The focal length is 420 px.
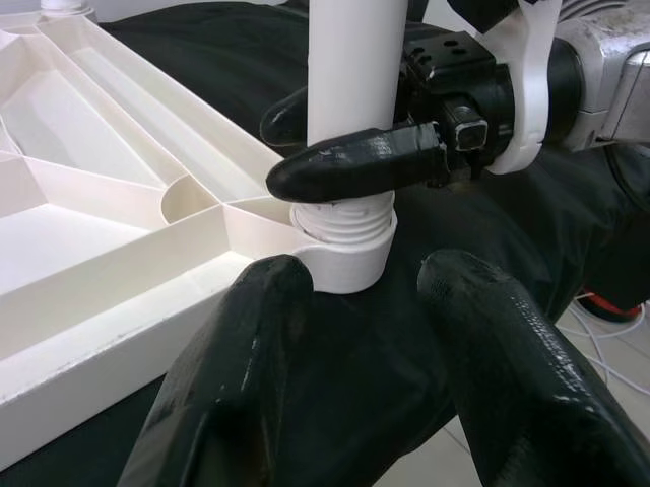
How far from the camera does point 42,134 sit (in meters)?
0.29

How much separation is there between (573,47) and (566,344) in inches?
6.93

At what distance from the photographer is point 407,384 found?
18.6 centimetres

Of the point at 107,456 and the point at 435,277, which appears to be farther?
the point at 107,456

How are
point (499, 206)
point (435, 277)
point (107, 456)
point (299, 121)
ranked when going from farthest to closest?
point (499, 206), point (299, 121), point (107, 456), point (435, 277)

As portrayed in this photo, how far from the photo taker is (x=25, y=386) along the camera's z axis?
131 millimetres

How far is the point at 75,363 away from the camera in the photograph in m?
0.14

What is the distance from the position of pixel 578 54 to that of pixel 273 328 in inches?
7.57

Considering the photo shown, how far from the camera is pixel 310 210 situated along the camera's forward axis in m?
0.19

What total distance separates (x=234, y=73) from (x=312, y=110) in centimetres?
31.2

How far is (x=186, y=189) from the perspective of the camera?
0.22 m

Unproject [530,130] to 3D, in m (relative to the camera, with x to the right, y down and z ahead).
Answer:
(0.084, -0.047, 0.171)

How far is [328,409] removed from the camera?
173mm

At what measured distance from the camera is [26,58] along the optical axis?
0.36 m

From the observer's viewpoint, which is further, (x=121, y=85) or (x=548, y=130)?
(x=121, y=85)

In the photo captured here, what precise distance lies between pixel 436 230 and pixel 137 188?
0.18 m

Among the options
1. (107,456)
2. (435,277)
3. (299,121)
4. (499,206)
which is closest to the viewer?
(435,277)

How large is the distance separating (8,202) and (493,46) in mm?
259

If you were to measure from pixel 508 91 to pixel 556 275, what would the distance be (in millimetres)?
145

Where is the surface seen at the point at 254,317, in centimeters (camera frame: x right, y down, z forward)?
(-1.2, 1.2, 6.8)

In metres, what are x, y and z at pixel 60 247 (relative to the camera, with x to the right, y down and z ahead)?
(-0.139, 0.002, 0.214)

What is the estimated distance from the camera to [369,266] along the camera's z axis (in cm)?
20.8

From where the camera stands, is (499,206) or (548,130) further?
(499,206)
